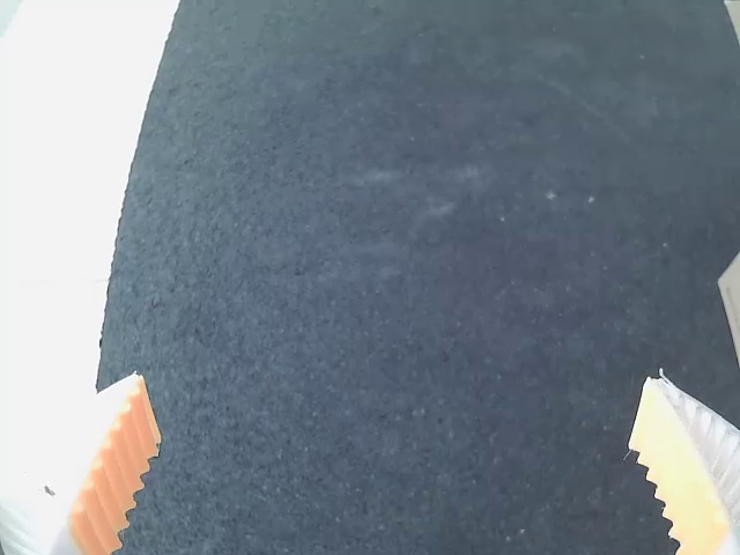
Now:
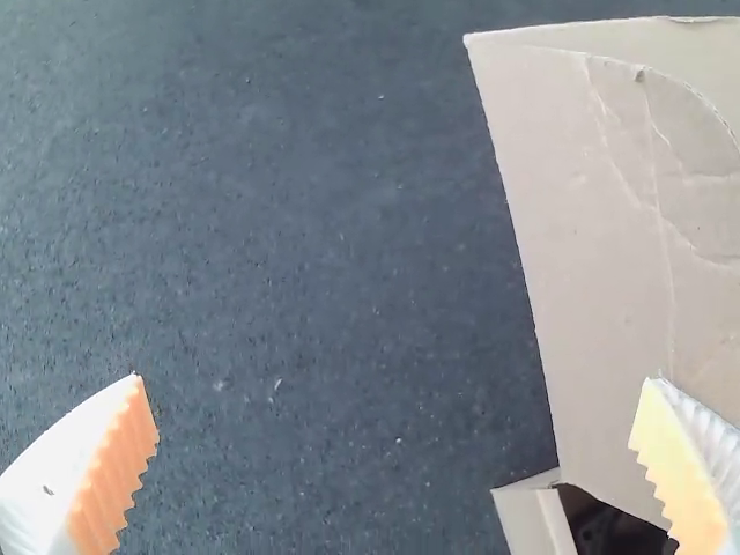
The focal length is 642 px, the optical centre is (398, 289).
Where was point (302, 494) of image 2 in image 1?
[605, 269]
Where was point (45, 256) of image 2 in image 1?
[406, 102]
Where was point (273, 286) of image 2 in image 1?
[586, 145]
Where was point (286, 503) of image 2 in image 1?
[594, 274]
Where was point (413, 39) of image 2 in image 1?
[656, 29]
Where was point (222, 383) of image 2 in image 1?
[553, 194]
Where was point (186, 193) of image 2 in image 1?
[522, 84]
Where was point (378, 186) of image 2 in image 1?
[646, 104]
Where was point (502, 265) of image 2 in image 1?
[718, 161]
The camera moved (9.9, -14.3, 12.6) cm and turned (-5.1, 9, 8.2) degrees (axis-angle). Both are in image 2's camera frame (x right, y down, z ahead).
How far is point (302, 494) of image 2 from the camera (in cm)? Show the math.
Same point in image 1: (605, 269)
Lens distortion: too large to triangulate
Depth by eye: about 25.0 cm
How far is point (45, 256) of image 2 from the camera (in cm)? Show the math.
Same point in image 1: (406, 102)
Lens distortion: too large to triangulate
Depth by eye: about 28.0 cm
